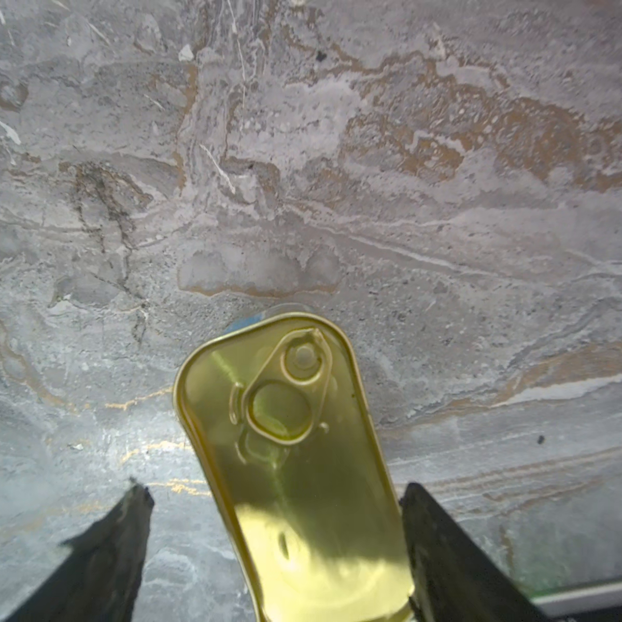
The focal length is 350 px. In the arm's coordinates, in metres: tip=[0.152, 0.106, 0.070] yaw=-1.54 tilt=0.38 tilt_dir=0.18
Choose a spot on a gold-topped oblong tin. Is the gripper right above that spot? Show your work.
Gold-topped oblong tin: pixel (286, 430)
Where the gripper would land: (273, 475)
Gap right in the picture: about 0.003 m
Gap up in the picture: about 0.014 m
Picture right, in the arm's axes = (cos(yaw), sin(yaw)) = (cos(-1.54), sin(-1.54)) = (0.031, -1.000)
Picture up, in the arm's axes = (-sin(yaw), cos(yaw)) = (1.000, 0.031)
Move = gap right * picture right + gap up * picture up = 0.003 * (0.031, -1.000) + 0.014 * (1.000, 0.031) = (0.014, -0.003) m
Target = tip + move = (0.152, 0.106) + (0.014, -0.003) = (0.166, 0.103) m
Distance to move = sqrt(0.014^2 + (-0.003)^2) = 0.014 m
Lined up (within 0.02 m)? 0.014 < 0.02, so yes
